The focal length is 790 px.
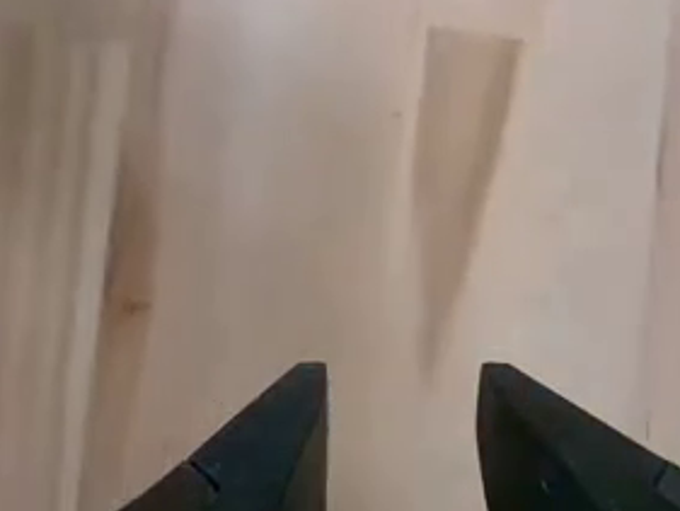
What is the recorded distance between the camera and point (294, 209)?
0.253 m

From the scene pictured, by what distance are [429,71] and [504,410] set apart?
18.4cm

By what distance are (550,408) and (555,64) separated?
197 millimetres

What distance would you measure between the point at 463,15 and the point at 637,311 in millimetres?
114

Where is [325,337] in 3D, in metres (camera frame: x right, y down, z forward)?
(-0.005, 0.026, 0.253)

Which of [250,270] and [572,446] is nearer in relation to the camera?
[572,446]

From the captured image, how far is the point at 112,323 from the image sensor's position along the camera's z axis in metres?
0.247

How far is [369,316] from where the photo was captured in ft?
0.833

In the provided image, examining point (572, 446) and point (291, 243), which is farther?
point (291, 243)

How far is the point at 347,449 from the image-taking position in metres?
0.252

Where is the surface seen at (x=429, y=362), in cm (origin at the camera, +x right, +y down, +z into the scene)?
(2.9, 3.5, 25.5)

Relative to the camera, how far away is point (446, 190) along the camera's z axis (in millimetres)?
257

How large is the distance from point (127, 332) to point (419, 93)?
12.2 centimetres

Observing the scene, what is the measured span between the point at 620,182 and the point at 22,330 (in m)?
0.200

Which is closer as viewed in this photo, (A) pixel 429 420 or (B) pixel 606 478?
(B) pixel 606 478

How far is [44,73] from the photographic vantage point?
24.8 centimetres

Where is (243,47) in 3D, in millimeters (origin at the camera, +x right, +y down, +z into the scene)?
(-31, -67, 253)

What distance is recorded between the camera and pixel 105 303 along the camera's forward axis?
24.7 cm

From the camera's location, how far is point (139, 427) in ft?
0.810

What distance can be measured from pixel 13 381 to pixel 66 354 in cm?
1.8

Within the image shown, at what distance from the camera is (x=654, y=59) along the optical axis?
0.866ft
